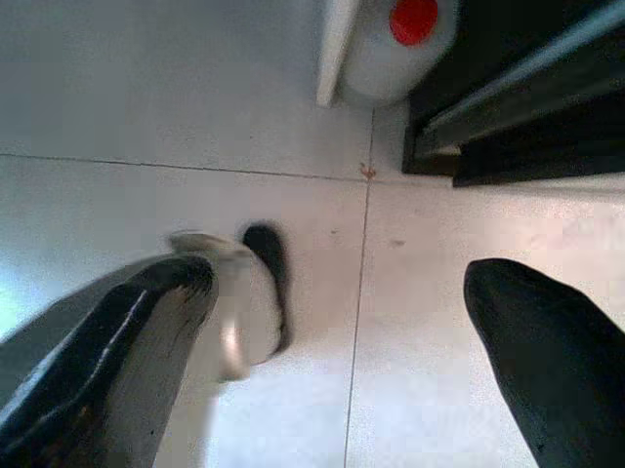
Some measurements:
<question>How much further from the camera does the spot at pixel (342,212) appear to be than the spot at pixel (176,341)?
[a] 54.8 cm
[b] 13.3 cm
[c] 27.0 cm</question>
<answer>[a]</answer>
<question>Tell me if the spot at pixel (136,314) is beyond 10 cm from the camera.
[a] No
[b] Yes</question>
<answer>[a]</answer>
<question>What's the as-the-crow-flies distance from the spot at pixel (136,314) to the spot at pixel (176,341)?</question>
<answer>1.8 cm</answer>
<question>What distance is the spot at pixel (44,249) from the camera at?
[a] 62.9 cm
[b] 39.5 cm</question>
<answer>[a]</answer>
